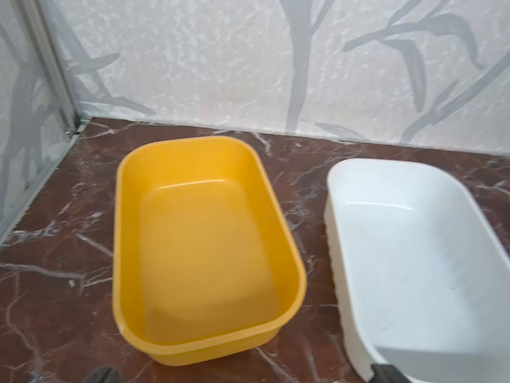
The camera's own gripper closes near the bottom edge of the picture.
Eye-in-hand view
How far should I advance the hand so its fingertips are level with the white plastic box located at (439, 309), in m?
0.184m
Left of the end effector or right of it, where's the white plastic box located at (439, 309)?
right
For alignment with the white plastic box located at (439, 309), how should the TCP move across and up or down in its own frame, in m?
0.206m right; 0.153m down
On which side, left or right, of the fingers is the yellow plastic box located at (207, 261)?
left
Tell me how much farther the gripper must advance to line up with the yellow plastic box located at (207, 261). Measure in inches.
8.8in
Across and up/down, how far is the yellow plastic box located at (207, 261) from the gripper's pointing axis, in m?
0.041m left; 0.124m down
